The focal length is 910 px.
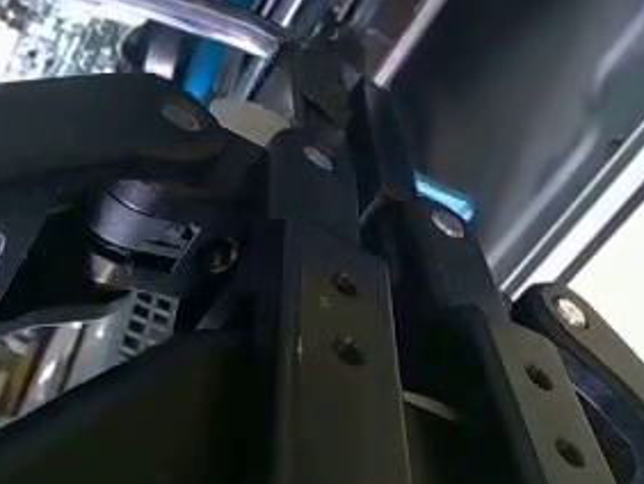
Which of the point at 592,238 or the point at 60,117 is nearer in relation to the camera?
the point at 60,117

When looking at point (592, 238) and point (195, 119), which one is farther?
point (592, 238)

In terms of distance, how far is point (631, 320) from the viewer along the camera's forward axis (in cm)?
41.8

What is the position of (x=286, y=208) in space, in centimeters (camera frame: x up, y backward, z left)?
(0.4, -10.5, 0.4)

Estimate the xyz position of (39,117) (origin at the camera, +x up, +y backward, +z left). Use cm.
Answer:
(1.3, -9.5, 3.0)

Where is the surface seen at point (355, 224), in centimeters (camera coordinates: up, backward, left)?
(0.2, -10.9, -0.4)

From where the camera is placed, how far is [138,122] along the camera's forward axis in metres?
0.104

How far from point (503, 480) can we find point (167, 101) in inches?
2.33

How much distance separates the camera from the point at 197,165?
0.106 metres

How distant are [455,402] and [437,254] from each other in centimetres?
2.4

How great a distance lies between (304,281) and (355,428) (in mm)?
18

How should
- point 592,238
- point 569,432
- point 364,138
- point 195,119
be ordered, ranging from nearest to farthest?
point 569,432 → point 195,119 → point 364,138 → point 592,238

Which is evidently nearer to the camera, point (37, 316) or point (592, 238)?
point (37, 316)

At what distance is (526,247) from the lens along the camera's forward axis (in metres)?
0.197

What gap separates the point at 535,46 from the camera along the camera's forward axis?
0.231 m

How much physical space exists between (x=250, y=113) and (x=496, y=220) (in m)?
0.103

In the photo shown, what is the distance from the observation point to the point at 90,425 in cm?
7.3

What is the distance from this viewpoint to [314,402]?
7.7 centimetres

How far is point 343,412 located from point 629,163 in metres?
0.114

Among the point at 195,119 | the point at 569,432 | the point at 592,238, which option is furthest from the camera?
the point at 592,238

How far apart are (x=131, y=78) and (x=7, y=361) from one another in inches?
12.54

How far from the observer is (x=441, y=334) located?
10.3cm

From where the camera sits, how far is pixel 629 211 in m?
0.177
